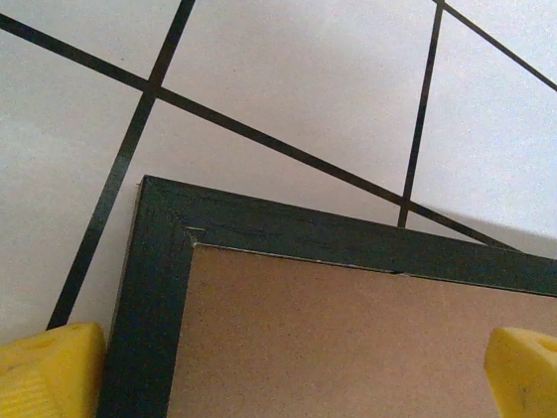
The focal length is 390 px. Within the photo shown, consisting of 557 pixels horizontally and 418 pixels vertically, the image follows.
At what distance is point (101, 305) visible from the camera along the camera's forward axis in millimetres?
104

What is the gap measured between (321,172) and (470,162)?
0.254ft

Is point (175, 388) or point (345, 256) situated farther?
point (345, 256)

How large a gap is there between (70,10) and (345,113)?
92 millimetres

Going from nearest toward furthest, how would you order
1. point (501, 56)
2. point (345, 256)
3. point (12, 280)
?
point (12, 280), point (345, 256), point (501, 56)

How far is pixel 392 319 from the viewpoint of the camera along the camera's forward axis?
0.443 ft

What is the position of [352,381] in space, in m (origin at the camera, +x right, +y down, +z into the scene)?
(0.024, 0.056, 0.126)

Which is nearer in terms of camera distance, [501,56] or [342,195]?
[342,195]

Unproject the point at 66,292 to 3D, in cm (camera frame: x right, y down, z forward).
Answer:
(-5.4, 2.1, 10.1)

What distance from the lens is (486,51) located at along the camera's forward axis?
0.609ft

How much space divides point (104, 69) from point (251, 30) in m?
0.05

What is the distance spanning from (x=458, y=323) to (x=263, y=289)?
3.27 inches

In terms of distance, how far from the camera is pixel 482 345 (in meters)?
0.15

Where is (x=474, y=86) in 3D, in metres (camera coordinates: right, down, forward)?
(0.091, -0.057, 0.178)

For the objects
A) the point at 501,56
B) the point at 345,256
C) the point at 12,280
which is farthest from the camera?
the point at 501,56

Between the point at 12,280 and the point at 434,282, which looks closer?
the point at 12,280

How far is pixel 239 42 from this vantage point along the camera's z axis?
13.1 centimetres

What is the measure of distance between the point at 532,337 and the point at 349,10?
131 millimetres

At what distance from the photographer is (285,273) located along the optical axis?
0.12 m

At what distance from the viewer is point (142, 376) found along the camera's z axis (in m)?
0.09

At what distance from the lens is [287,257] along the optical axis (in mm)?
119

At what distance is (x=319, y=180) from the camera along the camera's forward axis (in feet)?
0.45

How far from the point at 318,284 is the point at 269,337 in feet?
0.07
